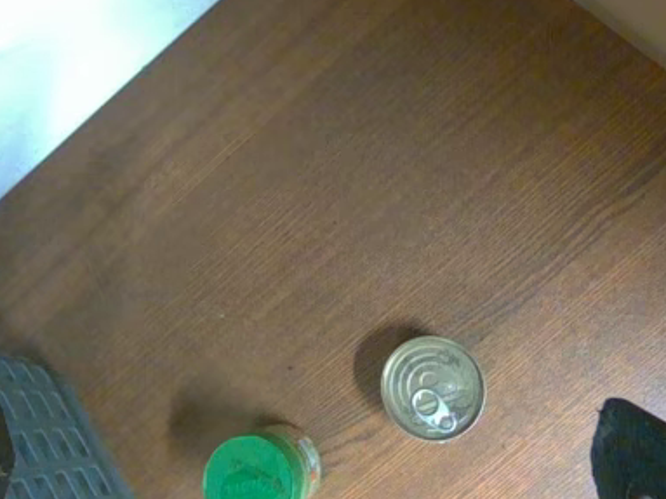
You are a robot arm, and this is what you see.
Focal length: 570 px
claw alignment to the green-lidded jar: left: 3.0 cm and down: 24.2 cm
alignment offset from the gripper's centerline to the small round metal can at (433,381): right: 9.3 cm and down: 20.9 cm
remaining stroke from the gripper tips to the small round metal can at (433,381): 25.9 cm
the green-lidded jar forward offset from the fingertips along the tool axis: 20.2 cm
